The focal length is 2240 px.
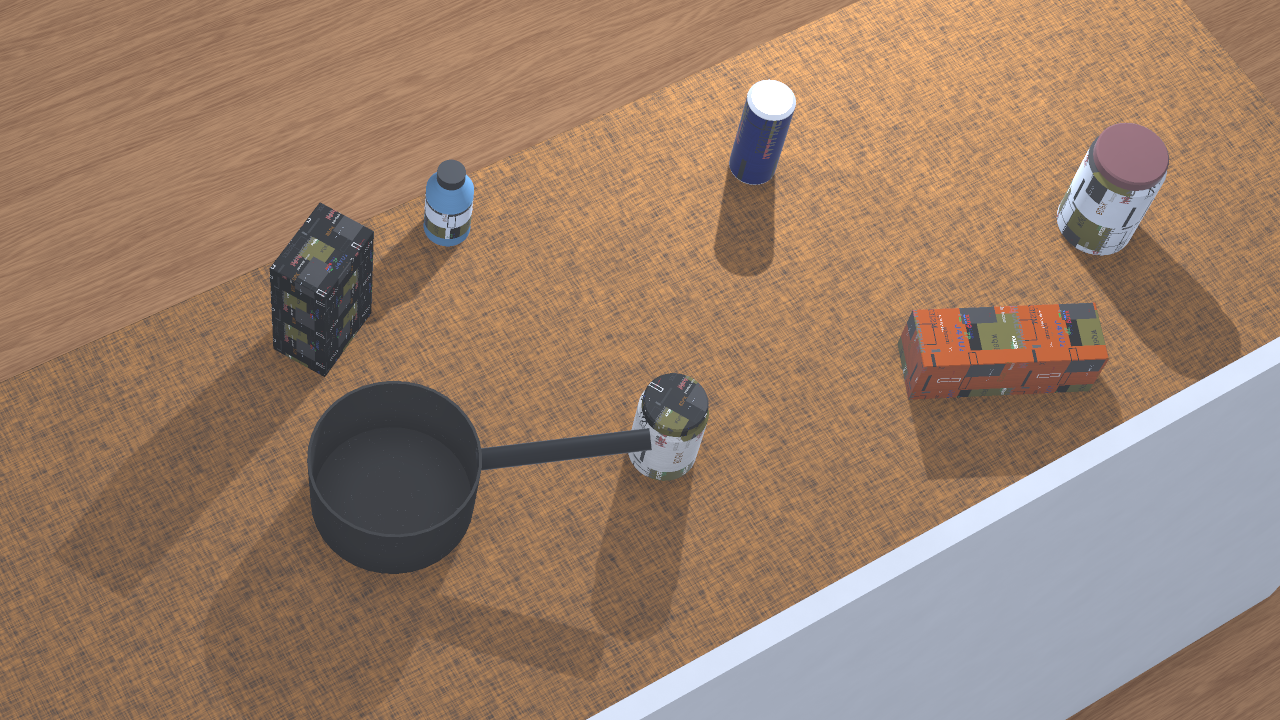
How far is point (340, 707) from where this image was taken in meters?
2.15

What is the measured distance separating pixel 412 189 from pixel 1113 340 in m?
1.20

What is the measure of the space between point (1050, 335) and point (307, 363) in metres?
0.78

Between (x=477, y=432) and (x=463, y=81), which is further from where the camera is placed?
(x=463, y=81)

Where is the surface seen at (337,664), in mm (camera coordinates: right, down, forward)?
(-294, 296, 2175)

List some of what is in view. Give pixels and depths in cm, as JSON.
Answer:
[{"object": "bottle", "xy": [448, 204], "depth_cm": 235.0}]

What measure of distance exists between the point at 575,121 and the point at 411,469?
46.92 inches

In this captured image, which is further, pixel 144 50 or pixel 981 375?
pixel 144 50

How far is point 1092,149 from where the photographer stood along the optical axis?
7.950ft

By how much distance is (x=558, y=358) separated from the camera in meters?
2.37

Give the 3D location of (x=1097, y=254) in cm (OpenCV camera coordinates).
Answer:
(51.2, -11.8, 250.6)

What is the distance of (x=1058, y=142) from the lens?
101.71 inches

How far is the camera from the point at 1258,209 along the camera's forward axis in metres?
2.57

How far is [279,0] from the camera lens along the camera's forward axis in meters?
3.41

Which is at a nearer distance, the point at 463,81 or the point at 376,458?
the point at 376,458

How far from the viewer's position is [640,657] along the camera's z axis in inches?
87.27

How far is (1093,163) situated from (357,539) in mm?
890

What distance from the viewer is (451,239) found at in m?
2.41
